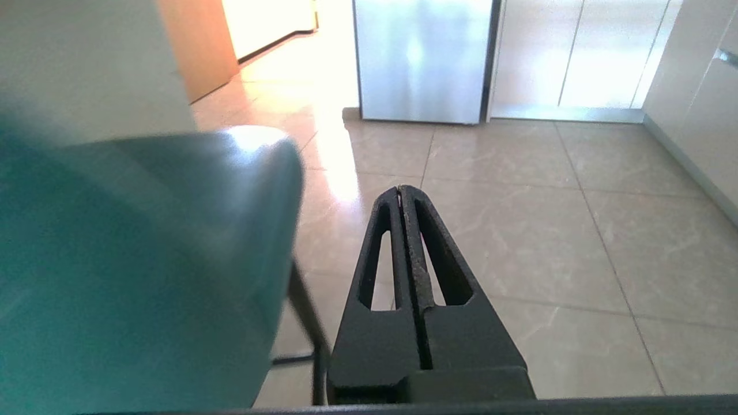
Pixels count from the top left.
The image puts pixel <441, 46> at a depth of 1.7m.
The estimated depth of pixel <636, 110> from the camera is 1.7m.
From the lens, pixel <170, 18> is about 2.1m away.
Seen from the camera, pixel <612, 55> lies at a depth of 1.6m.
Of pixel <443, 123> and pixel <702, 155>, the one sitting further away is pixel <443, 123>.
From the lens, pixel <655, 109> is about 1.6m away.
